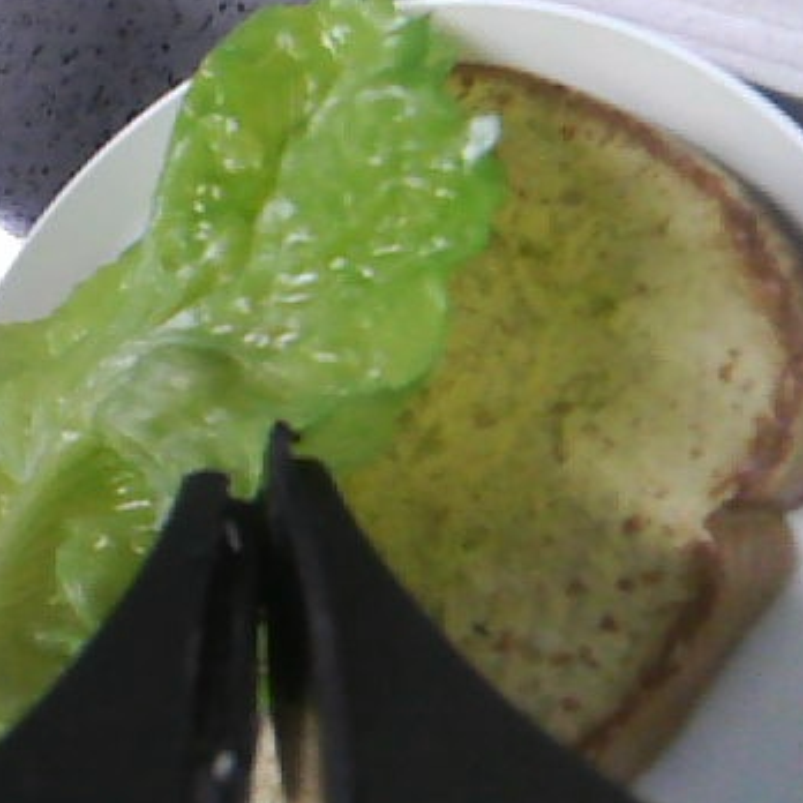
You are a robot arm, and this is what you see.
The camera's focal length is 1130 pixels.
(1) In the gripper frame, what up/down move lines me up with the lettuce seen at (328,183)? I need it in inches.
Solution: 0.9 inches up
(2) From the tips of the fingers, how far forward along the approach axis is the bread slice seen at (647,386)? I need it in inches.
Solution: 1.4 inches
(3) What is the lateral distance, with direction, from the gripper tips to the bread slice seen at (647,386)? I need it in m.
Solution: 0.050 meters to the right
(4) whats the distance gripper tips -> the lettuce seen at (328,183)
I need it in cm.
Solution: 5.7 centimeters
